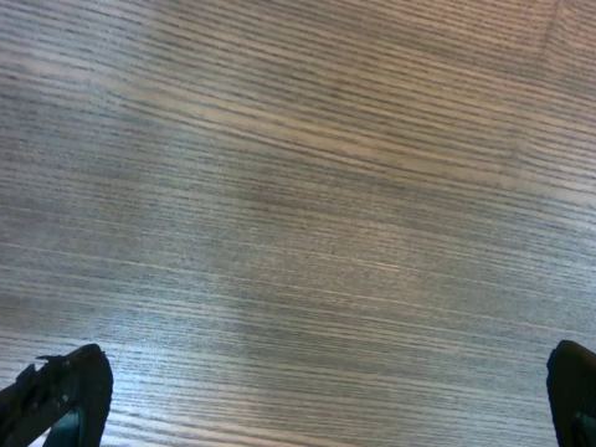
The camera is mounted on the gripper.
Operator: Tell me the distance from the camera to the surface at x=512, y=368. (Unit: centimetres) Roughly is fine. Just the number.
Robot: 17
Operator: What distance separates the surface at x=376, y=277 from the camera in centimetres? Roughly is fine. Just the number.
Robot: 17
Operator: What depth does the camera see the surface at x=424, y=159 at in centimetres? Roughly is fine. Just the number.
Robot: 16
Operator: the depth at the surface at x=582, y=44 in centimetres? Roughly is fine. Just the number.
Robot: 15
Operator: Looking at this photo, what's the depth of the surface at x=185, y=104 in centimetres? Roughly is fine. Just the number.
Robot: 16
